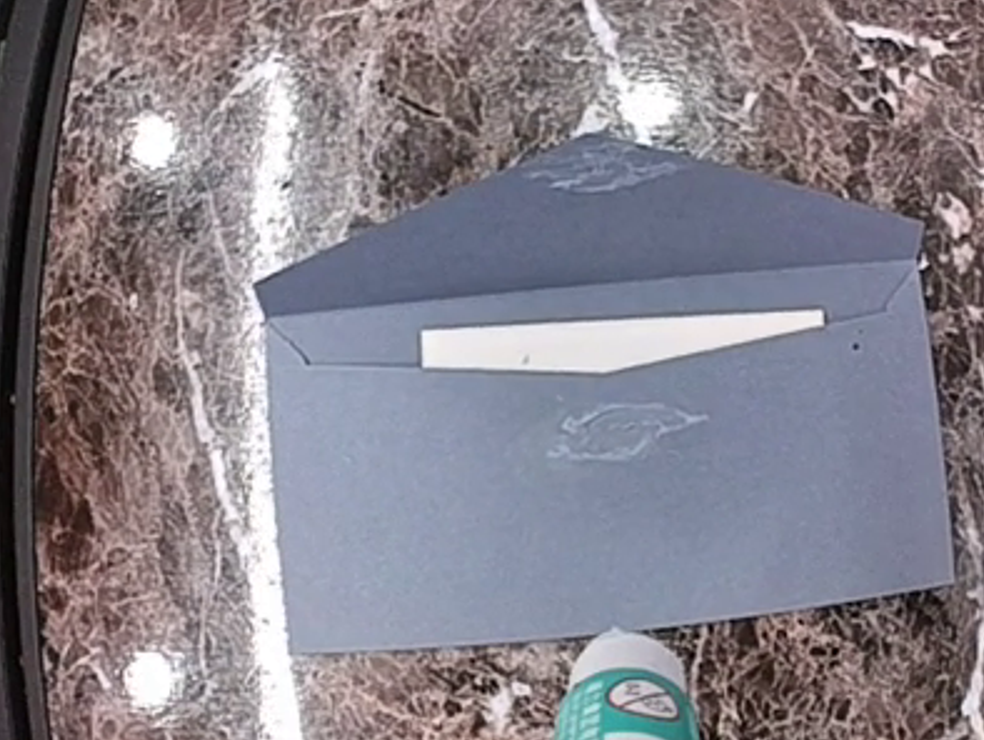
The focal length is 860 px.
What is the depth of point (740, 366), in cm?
27.0
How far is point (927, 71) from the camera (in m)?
0.290
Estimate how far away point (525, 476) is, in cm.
26.2
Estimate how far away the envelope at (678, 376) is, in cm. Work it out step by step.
True size ~ 21.7 cm
Endpoints: (272, 416), (928, 352)
Size in pixels = sqrt((928 - 272)**2 + (416 - 352)**2) = 659 px
Depth = focal length * true size / size in pixels = 860 * 21.7 / 659 = 28.3 cm
